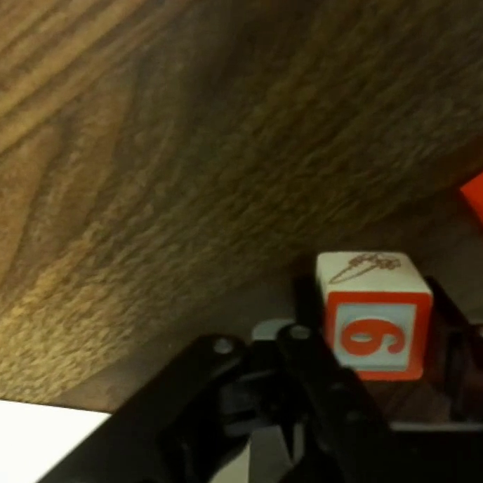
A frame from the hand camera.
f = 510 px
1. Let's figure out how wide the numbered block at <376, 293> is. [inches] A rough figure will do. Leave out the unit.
1
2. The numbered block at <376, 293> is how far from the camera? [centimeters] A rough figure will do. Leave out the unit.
15
